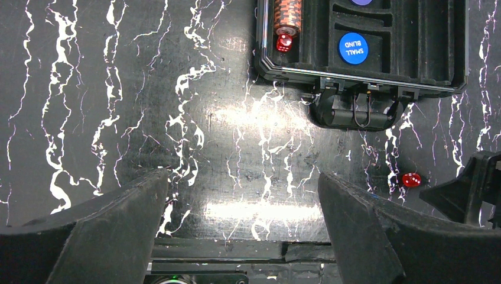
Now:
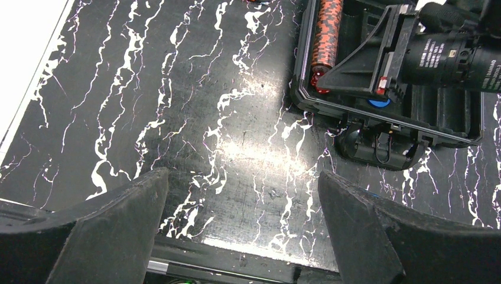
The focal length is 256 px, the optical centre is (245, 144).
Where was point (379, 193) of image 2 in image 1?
[362, 159]
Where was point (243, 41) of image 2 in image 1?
[193, 9]
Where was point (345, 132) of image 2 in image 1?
[320, 99]
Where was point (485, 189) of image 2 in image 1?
[470, 135]
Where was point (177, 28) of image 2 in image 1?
[113, 4]
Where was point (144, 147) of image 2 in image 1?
[102, 149]
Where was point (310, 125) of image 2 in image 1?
[281, 96]
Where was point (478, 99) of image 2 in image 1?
[463, 41]
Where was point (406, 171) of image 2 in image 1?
[388, 130]
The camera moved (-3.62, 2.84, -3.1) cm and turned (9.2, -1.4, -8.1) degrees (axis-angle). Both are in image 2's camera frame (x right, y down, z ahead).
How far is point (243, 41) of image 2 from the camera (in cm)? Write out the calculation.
Same point in image 1: (193, 9)
Lens distortion: small
Without the rotation = (193, 9) rotated by (-9.2, 1.4, 8.1) degrees = (218, 53)
Shift in x = 218 - 243 = -25 px
Pixels from centre = 218 - 245 = -27 px
Depth = (focal length · move right - pixels from centre · move ahead) / shift = (256 · (-3.62) - (-27) · (-3.1)) / (-25) = (-926.72 - 83.7) / (-25) = -1010.42 / (-25) = 40.4 cm
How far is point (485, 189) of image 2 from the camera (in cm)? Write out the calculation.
Same point in image 1: (470, 135)
Lens distortion: small
Without the rotation = (470, 135) rotated by (-9.2, 1.4, 8.1) degrees = (481, 210)
Shift in y = 210 - 189 = 21 px
Pixels from centre = 210 - 144 = 66 px
Depth = (focal length · move down - pixels from centre · move ahead) / shift = (256 · 2.84 - 66 · (-3.1)) / 21 = (727.04 - (-204.6)) / 21 = 931.64 / 21 = 44.4 cm
